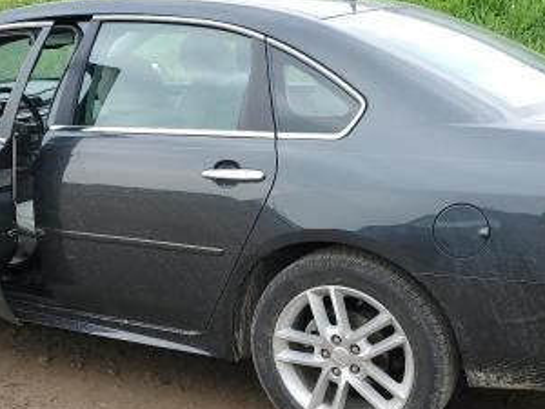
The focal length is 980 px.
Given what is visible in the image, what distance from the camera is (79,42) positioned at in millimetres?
4005

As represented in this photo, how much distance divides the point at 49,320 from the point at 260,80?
1.35 metres

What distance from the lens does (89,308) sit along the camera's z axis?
394 centimetres

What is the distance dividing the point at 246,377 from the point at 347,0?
164 centimetres

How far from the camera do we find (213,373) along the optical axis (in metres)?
4.14

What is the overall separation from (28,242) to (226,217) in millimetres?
982

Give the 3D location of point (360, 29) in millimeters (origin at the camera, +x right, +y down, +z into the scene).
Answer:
(327, -648, 3685)

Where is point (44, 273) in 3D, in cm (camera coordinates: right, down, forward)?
(-94, 28, 399)

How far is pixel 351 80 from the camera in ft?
11.3

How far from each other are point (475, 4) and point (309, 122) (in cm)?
939

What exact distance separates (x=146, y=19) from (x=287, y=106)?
0.78 m

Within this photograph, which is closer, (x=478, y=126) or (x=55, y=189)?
(x=478, y=126)

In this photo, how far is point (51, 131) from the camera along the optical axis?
12.9 feet

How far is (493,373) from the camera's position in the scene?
3.17m

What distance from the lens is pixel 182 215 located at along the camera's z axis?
11.7 feet

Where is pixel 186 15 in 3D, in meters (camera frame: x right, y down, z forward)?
(-0.34, -0.73, 3.81)

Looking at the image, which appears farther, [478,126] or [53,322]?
[53,322]

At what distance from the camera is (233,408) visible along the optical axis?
12.5 feet

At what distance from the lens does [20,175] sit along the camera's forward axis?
3895 millimetres

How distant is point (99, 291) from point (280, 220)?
93 centimetres
